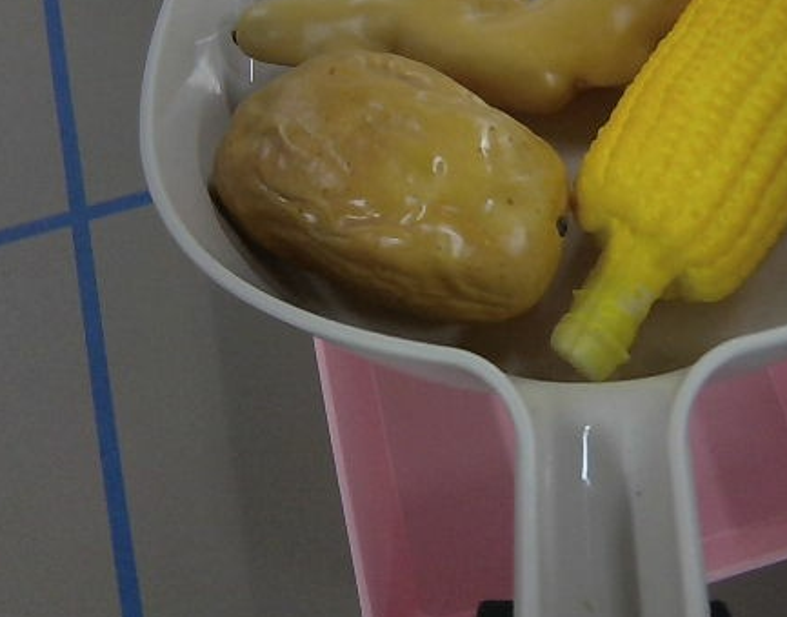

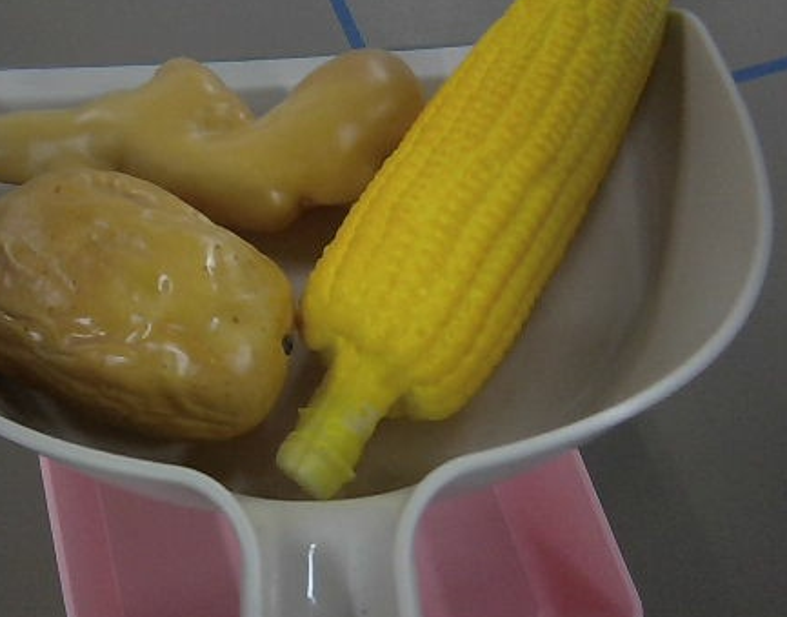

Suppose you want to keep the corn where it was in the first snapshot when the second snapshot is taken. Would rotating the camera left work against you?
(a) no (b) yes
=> a
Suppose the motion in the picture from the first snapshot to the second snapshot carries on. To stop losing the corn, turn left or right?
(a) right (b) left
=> b
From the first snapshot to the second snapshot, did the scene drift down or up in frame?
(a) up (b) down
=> b
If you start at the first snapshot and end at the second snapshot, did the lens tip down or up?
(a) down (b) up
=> b
